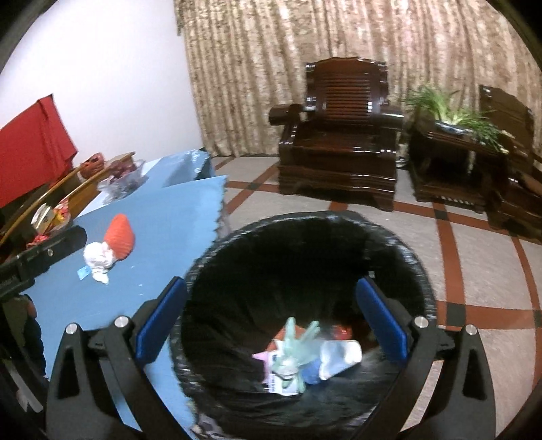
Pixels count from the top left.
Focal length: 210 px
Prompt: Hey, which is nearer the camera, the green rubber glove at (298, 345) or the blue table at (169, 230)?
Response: Going with the green rubber glove.

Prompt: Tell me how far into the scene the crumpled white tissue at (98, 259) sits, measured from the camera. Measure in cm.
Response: 33.4 cm from the camera.

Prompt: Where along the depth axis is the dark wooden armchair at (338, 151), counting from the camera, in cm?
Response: Roughly 112.2 cm.

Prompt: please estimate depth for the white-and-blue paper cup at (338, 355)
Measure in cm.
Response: Approximately 32.1 cm.

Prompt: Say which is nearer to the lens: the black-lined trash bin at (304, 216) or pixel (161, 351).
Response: Pixel (161, 351) is in front.

